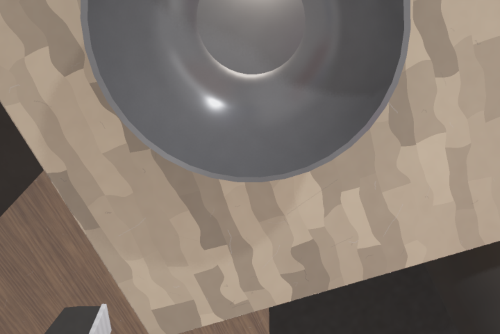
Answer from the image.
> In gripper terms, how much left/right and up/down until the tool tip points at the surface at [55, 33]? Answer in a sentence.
The alignment correction needed for the surface at [55, 33] in the gripper frame is 125 millimeters left and 12 millimeters up.
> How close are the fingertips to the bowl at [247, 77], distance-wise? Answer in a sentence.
Distance from the claw tips to the bowl is estimated at 199 millimeters.
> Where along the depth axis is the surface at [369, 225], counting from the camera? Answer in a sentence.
The picture puts the surface at [369, 225] at a depth of 320 millimeters.
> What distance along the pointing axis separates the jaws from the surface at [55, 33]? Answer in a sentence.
In the pointing direction, the distance still to close between the jaws and the surface at [55, 33] is 201 millimeters.
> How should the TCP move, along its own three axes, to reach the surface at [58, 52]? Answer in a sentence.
Getting the fingertips onto the surface at [58, 52] requires moving 125 millimeters left, 1 millimeter up and 200 millimeters forward.
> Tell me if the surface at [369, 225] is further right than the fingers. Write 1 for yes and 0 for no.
1
